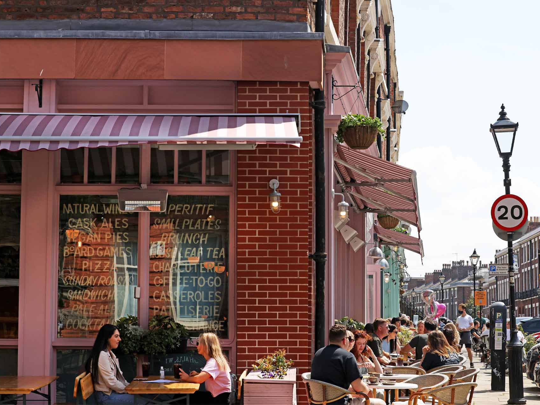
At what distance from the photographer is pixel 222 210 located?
10.9m

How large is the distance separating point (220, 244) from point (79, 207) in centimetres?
195

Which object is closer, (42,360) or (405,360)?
(42,360)

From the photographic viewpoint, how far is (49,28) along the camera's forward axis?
36.1ft

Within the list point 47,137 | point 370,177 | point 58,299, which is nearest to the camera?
point 47,137

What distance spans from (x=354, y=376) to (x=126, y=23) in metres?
5.54

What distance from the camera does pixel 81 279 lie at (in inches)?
428

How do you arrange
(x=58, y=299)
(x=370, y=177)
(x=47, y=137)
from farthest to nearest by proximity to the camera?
(x=370, y=177) → (x=58, y=299) → (x=47, y=137)

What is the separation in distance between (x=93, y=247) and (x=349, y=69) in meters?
5.41

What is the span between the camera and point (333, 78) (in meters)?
12.5

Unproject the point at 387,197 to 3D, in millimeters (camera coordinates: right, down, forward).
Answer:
(2560, -106, 17690)

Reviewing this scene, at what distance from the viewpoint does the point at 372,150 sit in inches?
844

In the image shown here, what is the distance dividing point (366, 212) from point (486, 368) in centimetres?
985

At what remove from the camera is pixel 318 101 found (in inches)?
438

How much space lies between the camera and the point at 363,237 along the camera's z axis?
2153 centimetres

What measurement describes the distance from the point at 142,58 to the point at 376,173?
481 cm

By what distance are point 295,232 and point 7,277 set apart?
385 cm

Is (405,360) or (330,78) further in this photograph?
(405,360)

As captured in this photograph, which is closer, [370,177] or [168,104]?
[168,104]

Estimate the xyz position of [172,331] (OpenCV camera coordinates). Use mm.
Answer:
(-1246, 1659, 10500)

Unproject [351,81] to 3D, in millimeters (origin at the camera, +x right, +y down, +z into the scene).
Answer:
(1463, -2166, 14570)

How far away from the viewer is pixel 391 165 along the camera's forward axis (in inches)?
544

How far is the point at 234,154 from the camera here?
10936 millimetres
